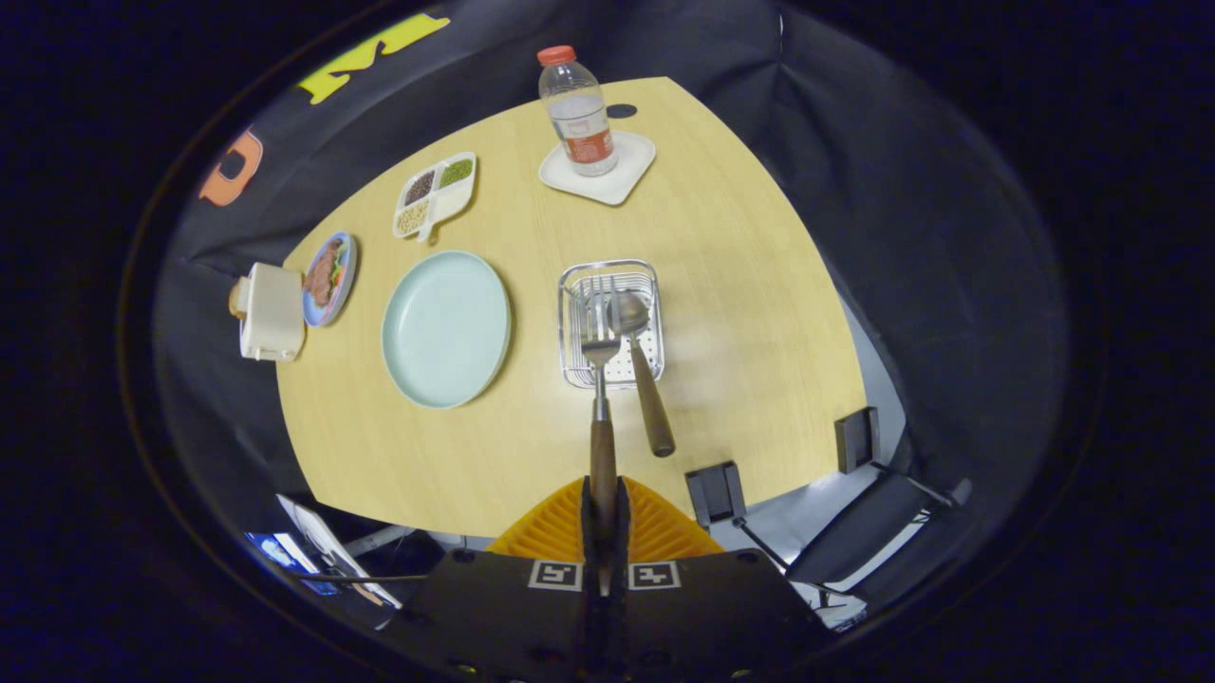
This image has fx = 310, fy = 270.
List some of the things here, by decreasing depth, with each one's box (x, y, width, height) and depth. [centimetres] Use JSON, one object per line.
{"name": "white divided dish", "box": [392, 152, 85, 89], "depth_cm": 35.1}
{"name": "light blue plate", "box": [382, 250, 129, 159], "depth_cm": 32.9}
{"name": "white divided dish", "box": [539, 130, 117, 76], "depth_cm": 32.6}

